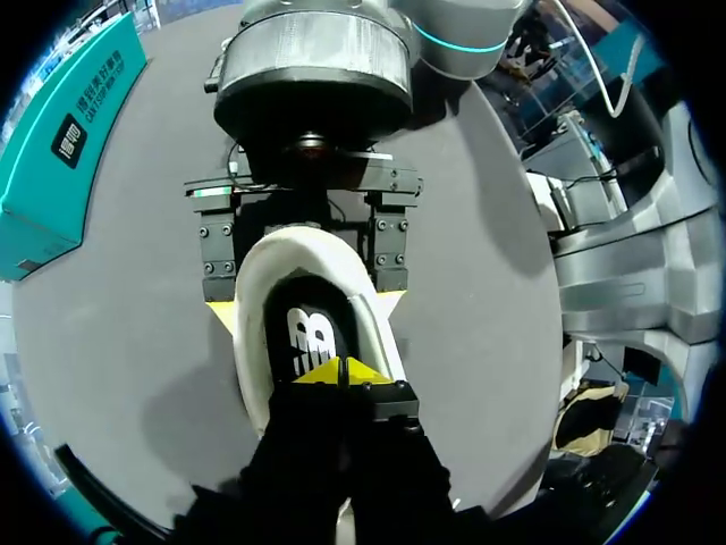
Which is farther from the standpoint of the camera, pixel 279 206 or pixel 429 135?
pixel 429 135

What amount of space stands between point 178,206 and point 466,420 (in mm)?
360

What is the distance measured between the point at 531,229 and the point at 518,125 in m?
2.272

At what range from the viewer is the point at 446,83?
0.280m

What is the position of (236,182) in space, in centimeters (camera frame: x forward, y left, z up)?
(11.0, 6.3, 4.7)

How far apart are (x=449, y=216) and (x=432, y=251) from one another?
0.153ft

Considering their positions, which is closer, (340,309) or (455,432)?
(340,309)

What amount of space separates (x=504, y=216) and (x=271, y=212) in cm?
26.4

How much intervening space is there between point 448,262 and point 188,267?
0.779 ft

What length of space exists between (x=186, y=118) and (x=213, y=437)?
0.334 m

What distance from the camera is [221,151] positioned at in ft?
0.618

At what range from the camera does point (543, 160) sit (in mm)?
725

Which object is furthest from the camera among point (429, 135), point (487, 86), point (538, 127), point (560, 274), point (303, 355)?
point (487, 86)

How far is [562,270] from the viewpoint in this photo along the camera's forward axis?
0.492 metres

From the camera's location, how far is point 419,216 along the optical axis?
8.75 inches

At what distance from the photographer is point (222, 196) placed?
0.110 metres

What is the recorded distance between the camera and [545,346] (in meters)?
0.242

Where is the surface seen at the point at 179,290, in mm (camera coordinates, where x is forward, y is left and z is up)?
(163, 148, -15)

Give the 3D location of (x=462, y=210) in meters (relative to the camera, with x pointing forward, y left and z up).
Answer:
(0.236, -0.116, 0.066)

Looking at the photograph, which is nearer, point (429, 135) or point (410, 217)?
point (410, 217)

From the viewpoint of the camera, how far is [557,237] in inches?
23.29

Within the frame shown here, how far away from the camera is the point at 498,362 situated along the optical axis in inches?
8.65

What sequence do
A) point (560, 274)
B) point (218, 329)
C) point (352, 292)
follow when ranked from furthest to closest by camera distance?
point (560, 274) → point (218, 329) → point (352, 292)
